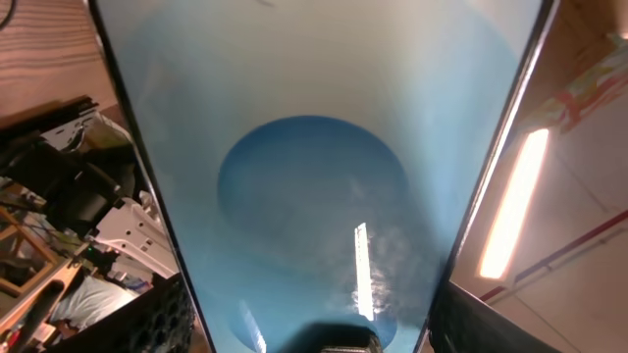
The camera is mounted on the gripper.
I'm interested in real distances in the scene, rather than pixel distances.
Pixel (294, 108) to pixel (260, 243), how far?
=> 3.6 centimetres
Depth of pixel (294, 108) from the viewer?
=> 6.4 centimetres
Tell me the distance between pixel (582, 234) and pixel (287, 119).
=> 304.6 centimetres
